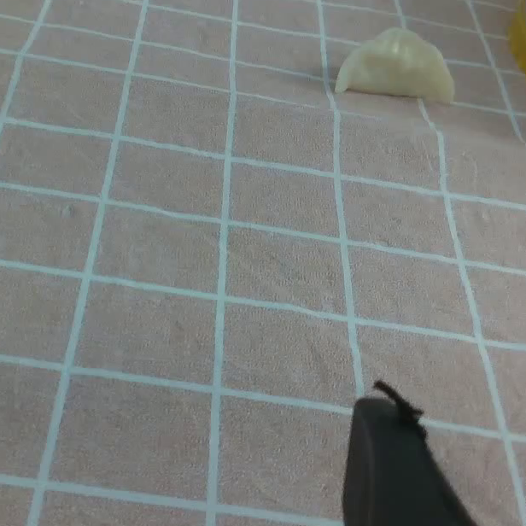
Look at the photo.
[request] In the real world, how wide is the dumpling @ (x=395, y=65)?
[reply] Close to 3.2 cm.
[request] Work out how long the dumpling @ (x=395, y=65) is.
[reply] Looks like 4.9 cm.
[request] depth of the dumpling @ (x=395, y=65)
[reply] 38.4 cm from the camera.
